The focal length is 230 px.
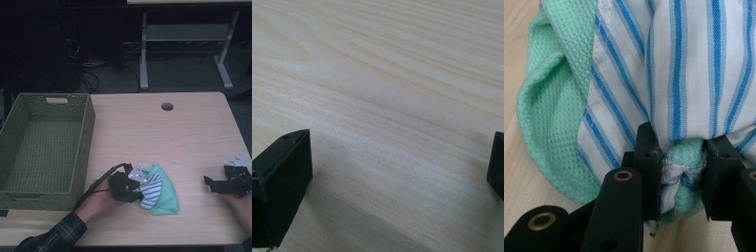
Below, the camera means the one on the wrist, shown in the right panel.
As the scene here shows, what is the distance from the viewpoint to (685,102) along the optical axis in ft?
0.253

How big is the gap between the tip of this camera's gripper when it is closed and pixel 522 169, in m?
0.080

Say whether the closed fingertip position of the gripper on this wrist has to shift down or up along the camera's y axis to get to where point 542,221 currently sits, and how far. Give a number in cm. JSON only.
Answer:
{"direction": "down", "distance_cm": 1.7}

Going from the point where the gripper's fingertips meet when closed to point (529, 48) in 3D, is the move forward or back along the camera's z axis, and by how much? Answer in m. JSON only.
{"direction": "forward", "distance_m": 0.031}

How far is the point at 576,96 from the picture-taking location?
106 millimetres

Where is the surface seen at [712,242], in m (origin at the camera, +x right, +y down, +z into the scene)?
(0.038, 0.054, 0.101)

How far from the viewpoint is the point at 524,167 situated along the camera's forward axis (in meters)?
0.123

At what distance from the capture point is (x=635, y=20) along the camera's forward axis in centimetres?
9.5

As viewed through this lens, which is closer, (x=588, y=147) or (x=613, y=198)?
(x=613, y=198)

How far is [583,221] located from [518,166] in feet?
0.238

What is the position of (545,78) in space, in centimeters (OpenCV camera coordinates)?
(-3.8, -2.2, 11.0)

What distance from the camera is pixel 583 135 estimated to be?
9.7 centimetres

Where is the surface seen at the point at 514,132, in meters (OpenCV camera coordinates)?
(-0.061, 0.004, 0.129)

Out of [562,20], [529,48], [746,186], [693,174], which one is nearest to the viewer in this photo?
[746,186]

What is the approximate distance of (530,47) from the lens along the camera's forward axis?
0.467 feet

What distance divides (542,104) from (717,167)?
0.261ft

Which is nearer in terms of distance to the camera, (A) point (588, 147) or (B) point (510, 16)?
(A) point (588, 147)

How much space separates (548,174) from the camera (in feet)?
0.371

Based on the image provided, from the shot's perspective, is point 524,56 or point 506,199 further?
point 524,56

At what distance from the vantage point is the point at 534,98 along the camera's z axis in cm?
10.7

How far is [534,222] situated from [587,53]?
0.232 ft

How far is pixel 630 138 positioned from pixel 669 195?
28 millimetres

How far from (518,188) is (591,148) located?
5.1cm

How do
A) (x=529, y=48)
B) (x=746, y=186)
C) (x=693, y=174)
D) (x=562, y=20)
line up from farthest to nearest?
(x=529, y=48) → (x=562, y=20) → (x=693, y=174) → (x=746, y=186)

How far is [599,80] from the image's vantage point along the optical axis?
0.100 m

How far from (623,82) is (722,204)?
2.40 inches

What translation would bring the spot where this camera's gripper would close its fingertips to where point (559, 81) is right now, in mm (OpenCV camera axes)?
(-56, -29, 1)
